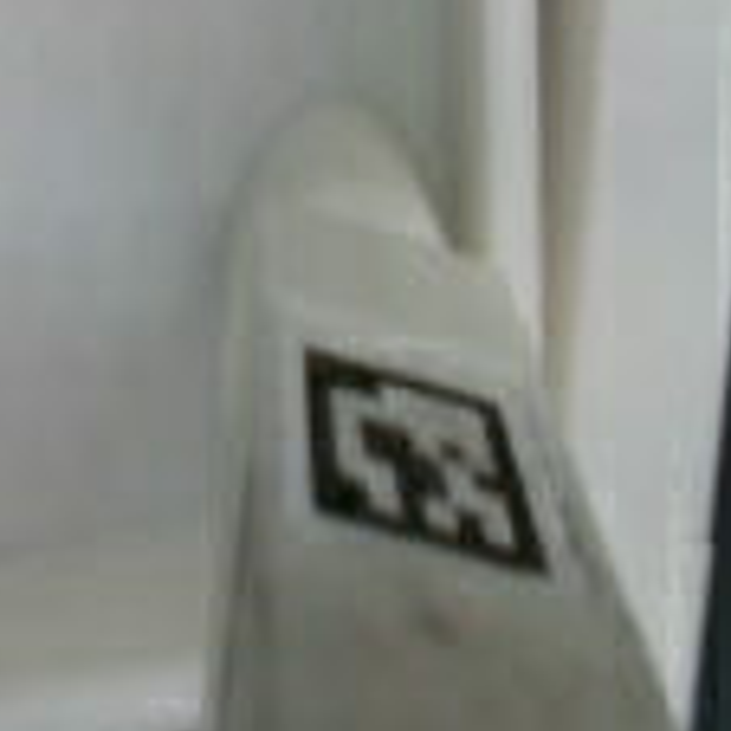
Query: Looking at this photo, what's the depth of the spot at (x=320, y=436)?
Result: 8.9 centimeters.
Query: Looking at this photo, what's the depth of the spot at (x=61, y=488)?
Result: 15.6 centimeters.
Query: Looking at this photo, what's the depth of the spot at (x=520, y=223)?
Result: 12.7 centimeters.
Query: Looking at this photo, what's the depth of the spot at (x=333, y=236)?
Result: 11.7 centimeters.
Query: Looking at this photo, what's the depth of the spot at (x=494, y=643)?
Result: 7.7 centimeters.
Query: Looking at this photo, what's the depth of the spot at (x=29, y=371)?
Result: 15.2 centimeters.
